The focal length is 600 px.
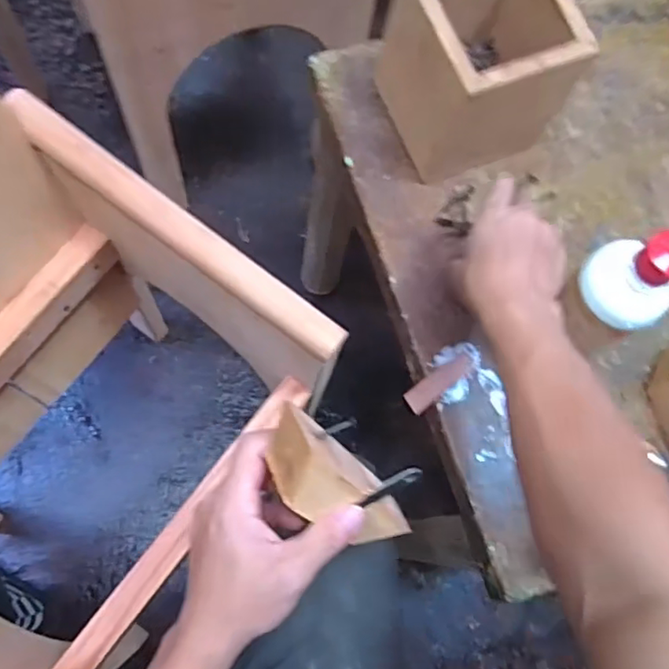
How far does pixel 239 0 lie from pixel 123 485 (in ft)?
2.50

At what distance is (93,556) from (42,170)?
68.0 centimetres

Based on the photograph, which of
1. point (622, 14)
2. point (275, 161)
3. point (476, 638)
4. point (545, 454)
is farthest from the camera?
point (275, 161)

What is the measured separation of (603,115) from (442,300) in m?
0.30

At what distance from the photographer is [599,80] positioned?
2.468 ft

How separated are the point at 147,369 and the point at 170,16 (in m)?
0.56

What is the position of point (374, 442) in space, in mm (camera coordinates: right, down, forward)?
(74, 209, 1112)

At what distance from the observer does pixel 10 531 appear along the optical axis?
3.201 ft

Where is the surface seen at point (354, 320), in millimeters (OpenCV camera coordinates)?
(36, -20, 1181)

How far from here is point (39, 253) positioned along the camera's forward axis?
662 mm

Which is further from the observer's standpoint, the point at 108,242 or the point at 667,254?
the point at 108,242

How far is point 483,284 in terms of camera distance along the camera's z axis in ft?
1.54

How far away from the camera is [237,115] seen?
1.31 m

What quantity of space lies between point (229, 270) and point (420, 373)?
0.21 meters

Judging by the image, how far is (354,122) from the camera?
679mm

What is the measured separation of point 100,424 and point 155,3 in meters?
0.65

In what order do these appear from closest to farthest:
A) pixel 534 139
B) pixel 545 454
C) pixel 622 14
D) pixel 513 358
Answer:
1. pixel 545 454
2. pixel 513 358
3. pixel 534 139
4. pixel 622 14

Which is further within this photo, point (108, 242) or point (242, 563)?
point (108, 242)

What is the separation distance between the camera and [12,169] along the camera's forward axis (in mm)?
573

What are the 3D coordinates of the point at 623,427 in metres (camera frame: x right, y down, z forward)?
(0.176, 0.059, 0.368)

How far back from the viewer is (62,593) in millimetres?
948

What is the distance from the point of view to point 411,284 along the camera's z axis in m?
0.62

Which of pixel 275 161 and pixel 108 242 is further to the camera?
pixel 275 161
